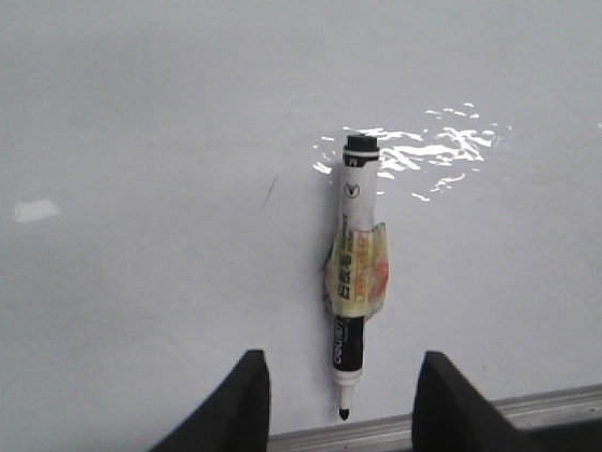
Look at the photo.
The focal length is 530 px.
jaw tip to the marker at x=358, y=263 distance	10.7 cm
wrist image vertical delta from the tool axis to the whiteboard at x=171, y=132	3.4 cm up
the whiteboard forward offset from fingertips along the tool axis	13.3 cm
